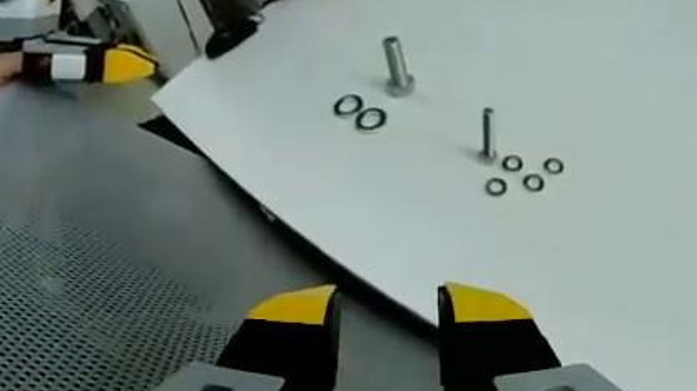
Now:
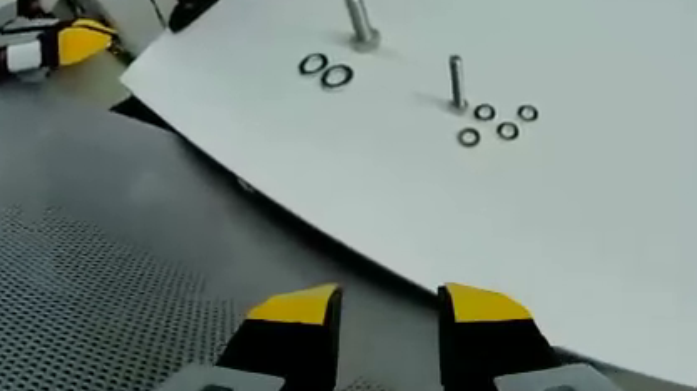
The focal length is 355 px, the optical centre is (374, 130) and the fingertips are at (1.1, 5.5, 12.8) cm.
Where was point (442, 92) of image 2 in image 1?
[472, 142]
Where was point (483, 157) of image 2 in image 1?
[509, 207]
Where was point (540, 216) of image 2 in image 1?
[559, 265]
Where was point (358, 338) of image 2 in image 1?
[367, 371]
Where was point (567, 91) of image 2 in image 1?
[592, 141]
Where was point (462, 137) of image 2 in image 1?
[489, 186]
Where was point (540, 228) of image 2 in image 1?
[559, 277]
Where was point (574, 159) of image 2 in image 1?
[595, 211]
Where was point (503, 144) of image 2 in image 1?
[529, 195]
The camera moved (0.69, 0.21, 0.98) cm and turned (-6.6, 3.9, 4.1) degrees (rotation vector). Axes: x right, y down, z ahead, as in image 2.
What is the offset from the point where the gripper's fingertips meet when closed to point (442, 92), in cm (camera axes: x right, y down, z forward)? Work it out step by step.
Same point in image 1: (472, 142)
Lens distortion: small
Without the rotation = (472, 142) rotated by (6.6, -3.9, -4.1) degrees = (446, 95)
Disparity in x = 446 − 442 = 4 px, too small to triangulate
Estimated depth ≈ 32.7 cm
Right of the camera = (x − centre x) × depth / focal length = (442 − 374) × 32.7 / 355 = 6.3 cm
Down from the camera = (y − centre y) × depth / focal length = (92 − 130) × 32.7 / 355 = -3.5 cm
Offset = (right, down, depth) − fingertips = (6.3, -3.5, 32.7) − (1.1, 5.5, 12.8) = (5.2, -9.0, 19.9) cm
If I closed now, would that point be between the fingertips? no
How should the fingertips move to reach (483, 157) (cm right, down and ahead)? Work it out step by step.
Same point in image 1: (509, 207)
Lens distortion: small
Without the rotation = (509, 207) rotated by (6.6, -3.9, -4.1) degrees = (484, 155)
Disparity in y = 155 − 157 = -2 px, too small to triangulate
Estimated depth ≈ 27.6 cm
Right of the camera ≈ 8.8 cm
Down from the camera ≈ 2.3 cm
Offset = (right, down, depth) − fingertips = (8.8, 2.3, 27.6) − (1.1, 5.5, 12.8) = (7.7, -3.2, 14.8) cm
If I closed now, would that point be between the fingertips? no
